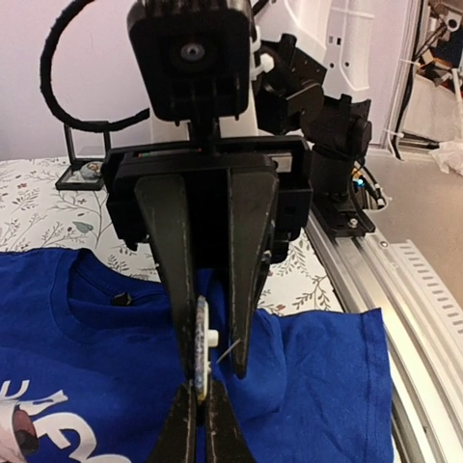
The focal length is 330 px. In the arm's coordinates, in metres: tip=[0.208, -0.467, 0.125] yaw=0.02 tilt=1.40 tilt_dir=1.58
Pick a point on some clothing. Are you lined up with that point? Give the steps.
Clothing: pixel (20, 366)
Spot straight below the gripper: (199, 393)
Offset right in the image ~ -0.133 m
Offset up in the image ~ 0.065 m
Image right, in the arm's axes = (cos(yaw), sin(yaw)) = (cos(0.02), sin(0.02)) = (1.000, 0.020)
Image up, in the arm's axes = (-sin(yaw), cos(yaw)) = (-0.020, 1.000)
Move = offset right * image right + offset up * image up = -0.133 * (1.000, 0.020) + 0.065 * (-0.020, 1.000) = (-0.134, 0.062) m
Target = tip + move = (0.208, -0.467) + (-0.134, 0.062) = (0.074, -0.405) m
Length of the move = sqrt((-0.134)**2 + 0.062**2) = 0.148 m
Lined up (within 0.02 m)? 0.148 >= 0.02, so no
